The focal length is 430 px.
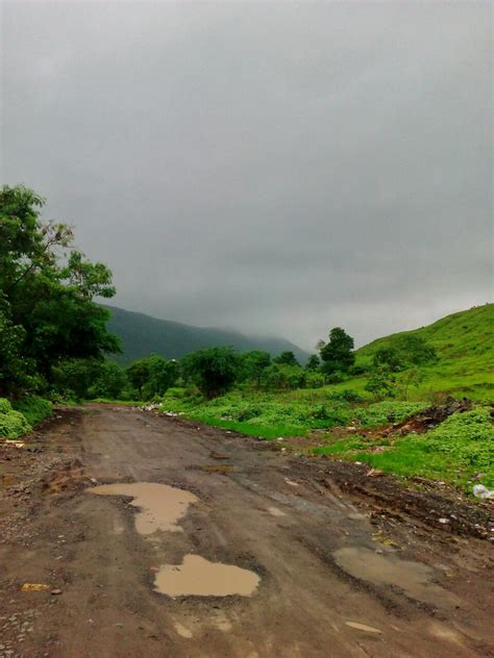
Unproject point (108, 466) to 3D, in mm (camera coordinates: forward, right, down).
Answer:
(10945, -3533, 3533)

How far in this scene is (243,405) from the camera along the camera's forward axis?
2811 centimetres

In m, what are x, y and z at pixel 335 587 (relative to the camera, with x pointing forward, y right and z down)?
(5.00, 1.03, 3.03)

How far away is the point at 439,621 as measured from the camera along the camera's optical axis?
441 cm

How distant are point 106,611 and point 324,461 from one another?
9.93 meters

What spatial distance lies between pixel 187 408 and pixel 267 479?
2439cm

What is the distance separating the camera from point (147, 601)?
14.5 ft

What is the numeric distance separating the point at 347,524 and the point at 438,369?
5198 centimetres

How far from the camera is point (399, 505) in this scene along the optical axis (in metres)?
8.64

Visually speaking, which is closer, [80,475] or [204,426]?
[80,475]

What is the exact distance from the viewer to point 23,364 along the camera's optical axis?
1973 centimetres

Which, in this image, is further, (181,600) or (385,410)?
(385,410)

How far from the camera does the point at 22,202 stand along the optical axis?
21.7m

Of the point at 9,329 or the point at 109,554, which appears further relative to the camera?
the point at 9,329

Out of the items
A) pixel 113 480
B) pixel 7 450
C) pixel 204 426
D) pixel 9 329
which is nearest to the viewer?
pixel 113 480

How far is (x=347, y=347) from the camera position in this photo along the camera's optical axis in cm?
7419

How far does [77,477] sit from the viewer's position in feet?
31.6

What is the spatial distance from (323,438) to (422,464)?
6.17 meters

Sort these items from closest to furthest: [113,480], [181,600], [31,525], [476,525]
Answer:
[181,600]
[31,525]
[476,525]
[113,480]

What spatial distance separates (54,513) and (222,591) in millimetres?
3782

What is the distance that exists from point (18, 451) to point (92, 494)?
5843mm

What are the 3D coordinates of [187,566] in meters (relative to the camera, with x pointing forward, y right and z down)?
(5.29, -0.74, 2.94)

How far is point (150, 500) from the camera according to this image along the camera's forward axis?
815 cm
